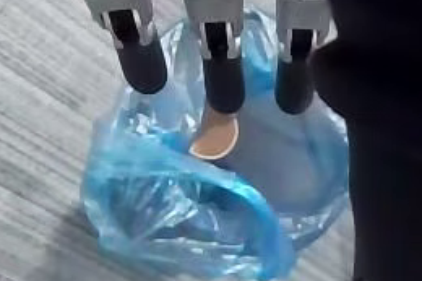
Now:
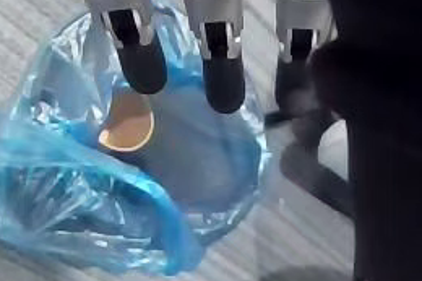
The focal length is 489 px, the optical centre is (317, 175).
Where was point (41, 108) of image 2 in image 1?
[139, 119]
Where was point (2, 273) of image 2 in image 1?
out of view
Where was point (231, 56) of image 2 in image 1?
on the gripper
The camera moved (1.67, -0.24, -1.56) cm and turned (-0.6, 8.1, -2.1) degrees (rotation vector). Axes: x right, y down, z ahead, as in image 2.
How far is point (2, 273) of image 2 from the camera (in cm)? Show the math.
Same point in image 1: out of view, so can't triangulate
Estimated depth ≈ 55.0 cm
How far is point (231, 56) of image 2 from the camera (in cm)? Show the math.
Same point in image 1: it moves with the camera, so can't triangulate
Estimated depth ≈ 16.0 cm
